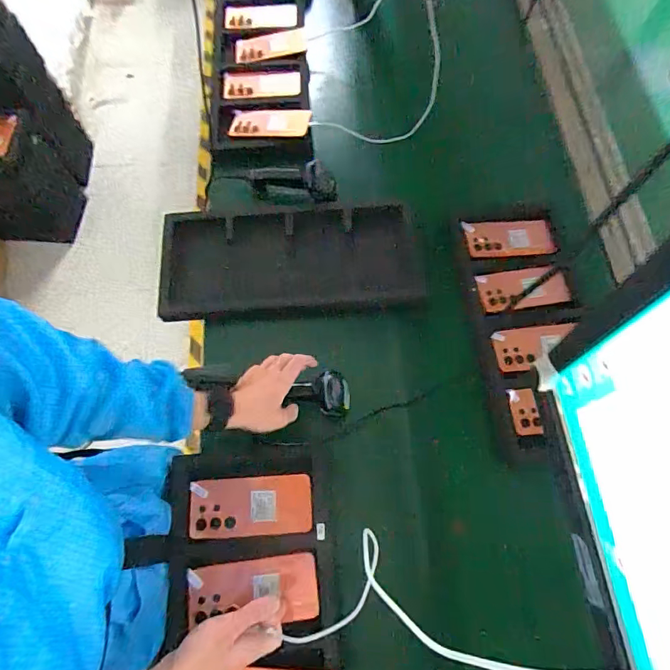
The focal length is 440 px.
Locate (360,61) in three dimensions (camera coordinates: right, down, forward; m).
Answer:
(0.068, -0.729, 1.161)

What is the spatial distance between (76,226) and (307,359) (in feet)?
5.199

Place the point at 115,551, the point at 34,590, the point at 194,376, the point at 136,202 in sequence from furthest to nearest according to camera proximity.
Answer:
1. the point at 136,202
2. the point at 194,376
3. the point at 115,551
4. the point at 34,590

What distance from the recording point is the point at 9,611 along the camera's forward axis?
289 mm

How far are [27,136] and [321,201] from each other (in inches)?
48.71

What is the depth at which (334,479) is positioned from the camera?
2.267 feet

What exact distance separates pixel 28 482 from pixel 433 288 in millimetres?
696

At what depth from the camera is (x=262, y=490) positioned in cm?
63.6

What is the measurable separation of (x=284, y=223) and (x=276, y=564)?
633 millimetres

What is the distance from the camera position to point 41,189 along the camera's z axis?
63.99 inches

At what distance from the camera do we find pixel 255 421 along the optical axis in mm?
587

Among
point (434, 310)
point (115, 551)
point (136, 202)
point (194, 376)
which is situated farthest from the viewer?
point (136, 202)

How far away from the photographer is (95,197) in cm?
184.9

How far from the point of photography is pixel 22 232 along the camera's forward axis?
1654 mm

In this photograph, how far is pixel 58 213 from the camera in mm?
1709

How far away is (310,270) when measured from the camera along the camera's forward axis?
34.43 inches

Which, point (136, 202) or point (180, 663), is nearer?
point (180, 663)

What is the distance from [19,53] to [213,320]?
1.377 metres

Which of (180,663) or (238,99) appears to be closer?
(180,663)

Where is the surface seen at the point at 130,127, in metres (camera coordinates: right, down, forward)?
(-0.937, -0.948, 1.990)

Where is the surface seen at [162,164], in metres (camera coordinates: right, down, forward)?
(-0.780, -0.774, 1.970)

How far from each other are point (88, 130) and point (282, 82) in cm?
129.6

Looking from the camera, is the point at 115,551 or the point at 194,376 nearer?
the point at 115,551
